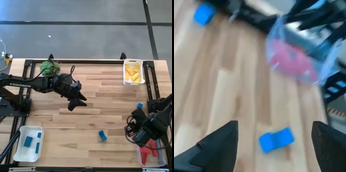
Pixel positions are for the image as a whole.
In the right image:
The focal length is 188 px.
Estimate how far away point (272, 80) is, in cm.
47.0
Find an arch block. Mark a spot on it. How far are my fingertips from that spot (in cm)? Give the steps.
Where the fingertips would meet: at (278, 130), depth ≈ 11.0 cm
Arch block: at (276, 139), depth ≈ 35.6 cm
Ahead = object depth - fingertip depth = 35.6 - 11.0 = 24.6 cm
Right of the fingertips ≈ 1.8 cm
Down from the fingertips ≈ 5.9 cm
Straight-line distance = √(ahead² + right² + down²) = √(24.6² + 1.8² + 5.9²) = 25.4 cm
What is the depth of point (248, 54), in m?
0.470
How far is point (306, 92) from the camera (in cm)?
52.8
